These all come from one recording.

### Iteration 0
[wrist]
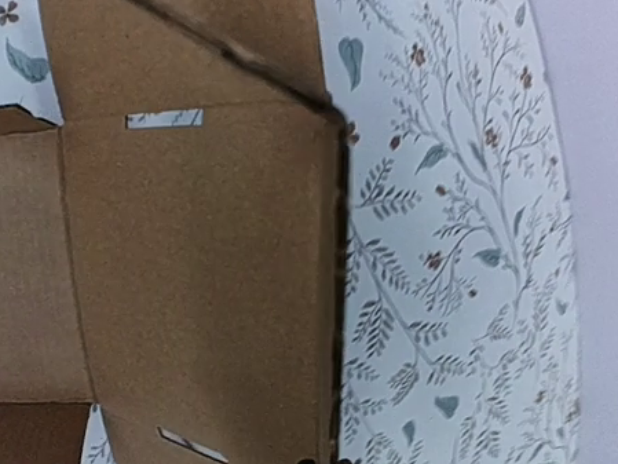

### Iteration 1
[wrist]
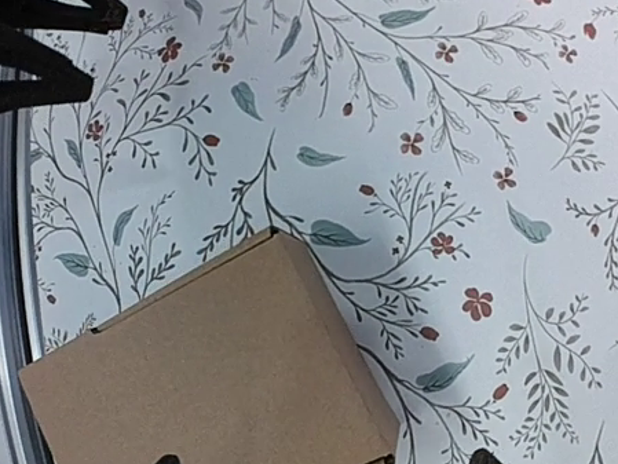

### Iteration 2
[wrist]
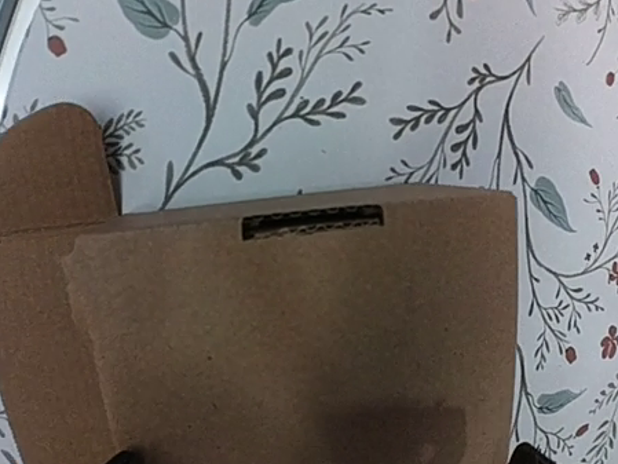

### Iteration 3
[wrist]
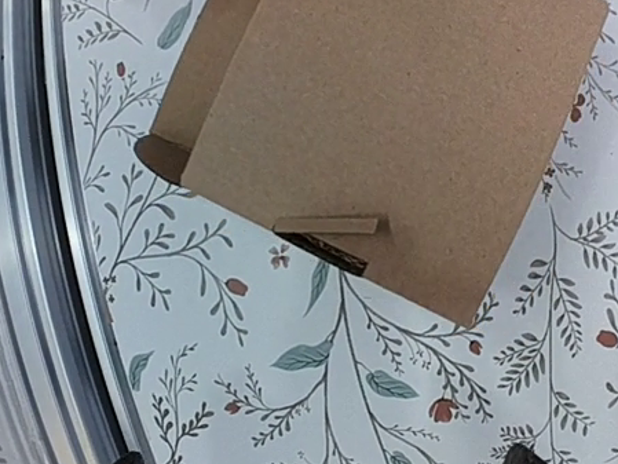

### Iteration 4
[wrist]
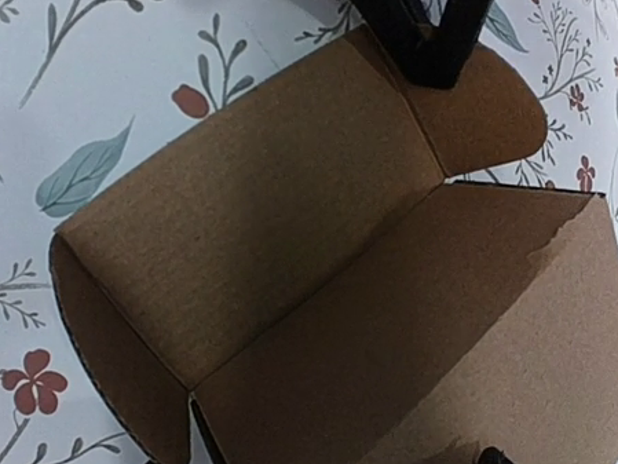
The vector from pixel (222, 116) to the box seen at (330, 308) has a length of 58 millimeters.
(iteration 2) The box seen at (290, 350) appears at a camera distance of 100 millimeters.
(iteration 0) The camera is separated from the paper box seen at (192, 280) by 126 millimeters.
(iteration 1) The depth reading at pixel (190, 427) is 188 millimeters.
